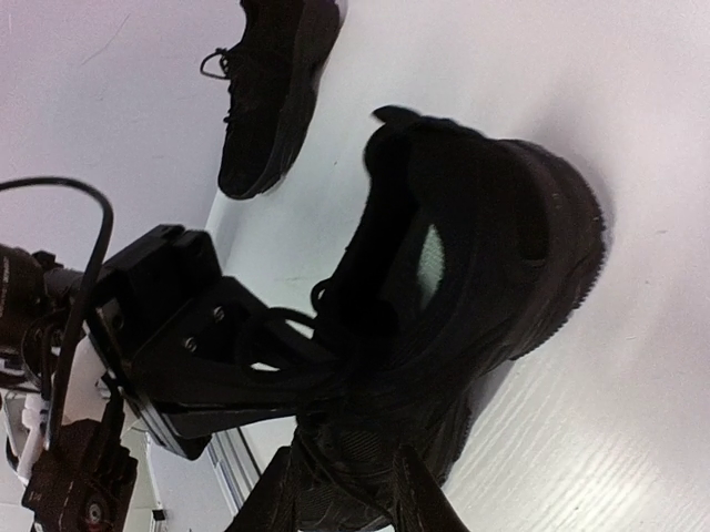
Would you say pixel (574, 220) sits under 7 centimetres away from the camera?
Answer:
no
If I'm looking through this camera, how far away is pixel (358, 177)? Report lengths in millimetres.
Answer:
321 millimetres
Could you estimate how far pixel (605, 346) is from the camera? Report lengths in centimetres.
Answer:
15.0 centimetres
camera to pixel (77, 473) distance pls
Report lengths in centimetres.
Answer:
9.8 centimetres
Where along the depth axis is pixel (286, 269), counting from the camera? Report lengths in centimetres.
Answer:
39.5 centimetres
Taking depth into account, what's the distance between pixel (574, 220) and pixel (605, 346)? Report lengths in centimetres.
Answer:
6.5 centimetres
